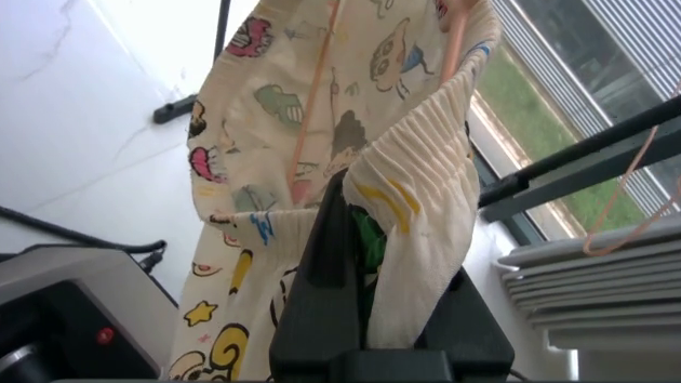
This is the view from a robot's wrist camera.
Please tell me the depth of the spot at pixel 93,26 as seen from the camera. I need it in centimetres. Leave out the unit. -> 103.6
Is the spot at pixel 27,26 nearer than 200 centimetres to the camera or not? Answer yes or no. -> Yes.
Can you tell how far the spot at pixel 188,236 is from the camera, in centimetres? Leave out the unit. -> 101.8
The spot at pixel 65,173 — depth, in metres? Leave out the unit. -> 0.932
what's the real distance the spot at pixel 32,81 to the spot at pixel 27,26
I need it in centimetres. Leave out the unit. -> 16.9
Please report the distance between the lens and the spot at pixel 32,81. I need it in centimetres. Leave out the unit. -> 95.4
